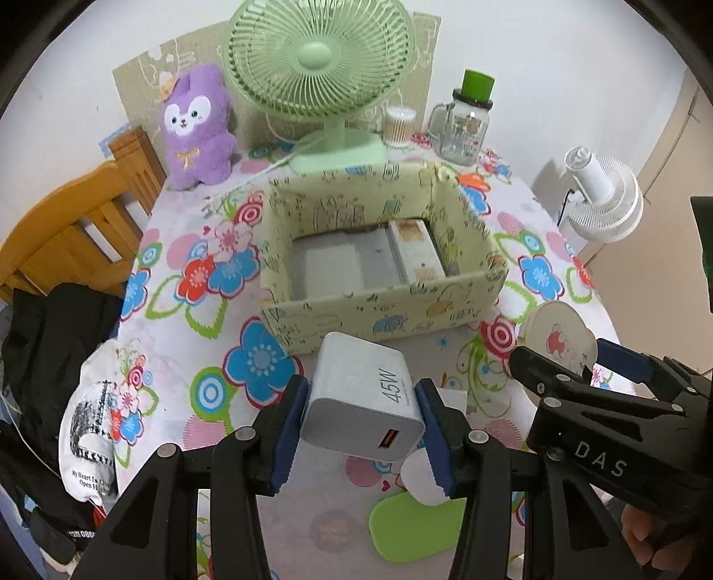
What depth does the camera see the flowered tablecloth at column 209, row 330 at? I need it in cm. Round it. Digits only.
27
What's the range from the camera to the patterned box at column 379, row 307? I need it in cm. Round it. Digits only.
20
Checking: how far is the point at column 359, row 131 from the flowered tablecloth at column 209, row 330? I need it in cm. Round it. Digits only.
43
Which lies at the greater depth: the point at column 359, row 131 or the point at column 477, row 364?
point at column 359, row 131
How far does the camera sit from the point at column 252, row 465? I need it in cm. Round it. Digits only.
7
depth from camera for the point at column 561, row 348
I need it in cm. Round it. Digits only.
14
Say the depth of the point at column 356, row 318. I need it in cm. Round it. Digits only.
21
Please compare the point at column 198, row 328 and the point at column 269, row 229 and say which is nearer to the camera.
point at column 269, row 229
